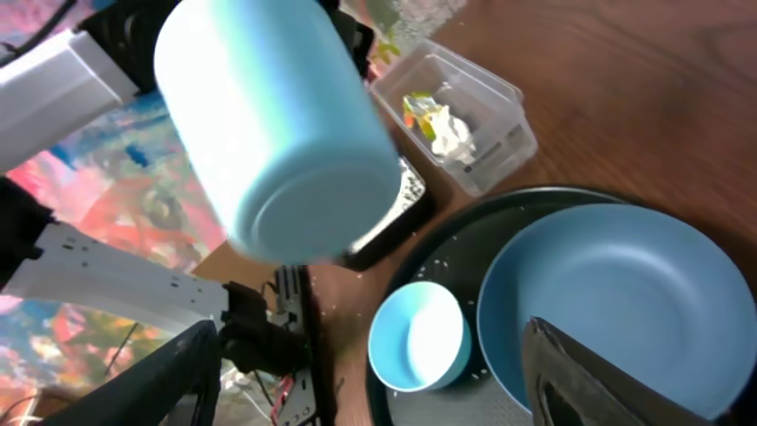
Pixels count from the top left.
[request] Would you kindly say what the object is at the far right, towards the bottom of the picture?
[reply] A blue plate or shallow bowl
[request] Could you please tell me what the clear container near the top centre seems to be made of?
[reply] It seems to be made of transparent plastic.
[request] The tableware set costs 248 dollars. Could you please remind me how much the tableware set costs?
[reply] 248 dollars
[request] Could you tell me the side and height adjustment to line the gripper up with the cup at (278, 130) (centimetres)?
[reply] left 2.8 cm and up 4.6 cm
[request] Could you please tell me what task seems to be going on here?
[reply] Robot arms seem to be handling or sorting tableware on a table.
